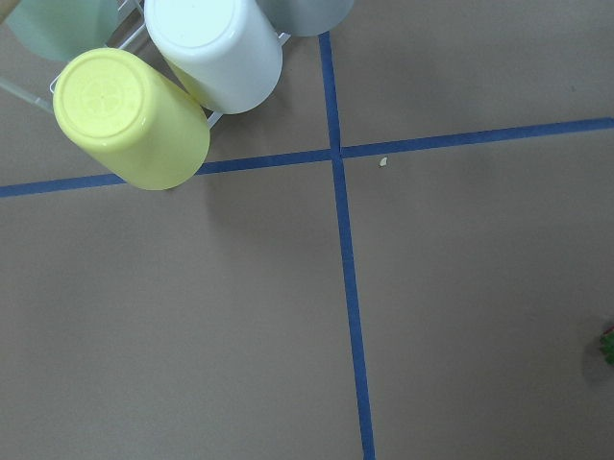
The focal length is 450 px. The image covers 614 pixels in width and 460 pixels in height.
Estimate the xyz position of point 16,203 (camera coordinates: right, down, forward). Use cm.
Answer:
(-26.1, -2.4, 40.1)

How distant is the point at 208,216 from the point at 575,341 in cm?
32.5

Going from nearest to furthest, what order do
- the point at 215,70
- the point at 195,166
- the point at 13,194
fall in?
1. the point at 215,70
2. the point at 195,166
3. the point at 13,194

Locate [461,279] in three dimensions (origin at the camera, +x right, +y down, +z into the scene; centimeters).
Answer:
(13.0, 4.2, 37.5)

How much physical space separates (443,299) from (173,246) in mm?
236

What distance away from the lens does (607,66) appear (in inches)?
14.86

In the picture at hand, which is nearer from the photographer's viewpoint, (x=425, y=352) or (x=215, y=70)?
(x=215, y=70)

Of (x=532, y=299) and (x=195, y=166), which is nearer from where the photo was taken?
(x=195, y=166)

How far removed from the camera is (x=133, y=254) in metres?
0.392

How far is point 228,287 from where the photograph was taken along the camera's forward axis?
38.6cm

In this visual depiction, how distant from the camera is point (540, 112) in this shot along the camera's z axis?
37.9cm

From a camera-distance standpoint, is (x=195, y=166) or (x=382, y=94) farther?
(x=382, y=94)

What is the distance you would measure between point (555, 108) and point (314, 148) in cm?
20.7

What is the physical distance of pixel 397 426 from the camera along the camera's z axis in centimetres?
37.1

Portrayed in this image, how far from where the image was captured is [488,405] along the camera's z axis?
1.206ft

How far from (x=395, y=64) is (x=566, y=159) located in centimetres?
16.5

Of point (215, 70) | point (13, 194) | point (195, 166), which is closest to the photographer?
point (215, 70)

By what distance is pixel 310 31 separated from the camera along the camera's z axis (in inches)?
12.34

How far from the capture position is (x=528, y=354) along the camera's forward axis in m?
0.368

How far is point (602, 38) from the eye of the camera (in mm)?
379

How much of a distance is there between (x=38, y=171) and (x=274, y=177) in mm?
213

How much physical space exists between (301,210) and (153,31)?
188 millimetres

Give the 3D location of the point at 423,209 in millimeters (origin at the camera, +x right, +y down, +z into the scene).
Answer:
(99, -17, 380)
